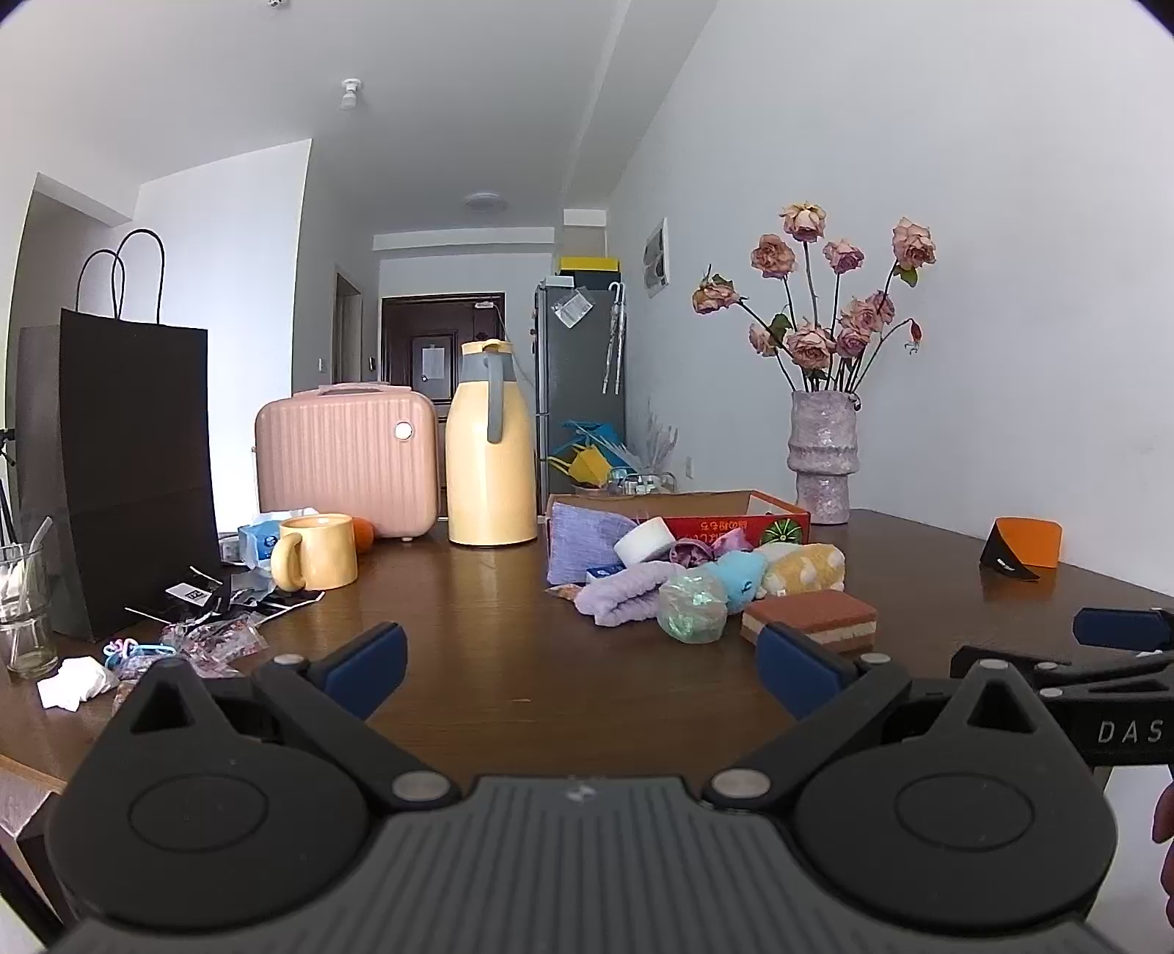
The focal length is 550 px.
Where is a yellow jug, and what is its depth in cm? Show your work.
Location: (486, 432)
Opposite edges: (445, 444), (532, 441)
Apparent size = √((532 - 445)² + (444 - 441)²) = 87 px
Actual size ≈ 13.3 cm
Depth = focal length × actual size / apparent size = 550 × 13.3 / 87 = 84.1 cm
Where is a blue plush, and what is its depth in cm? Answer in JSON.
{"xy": [743, 571], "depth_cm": 51.2}
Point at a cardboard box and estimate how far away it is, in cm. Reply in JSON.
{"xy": [780, 518], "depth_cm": 64.8}
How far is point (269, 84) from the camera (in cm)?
184.9
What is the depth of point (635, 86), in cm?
219.1
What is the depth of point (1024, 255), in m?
0.587
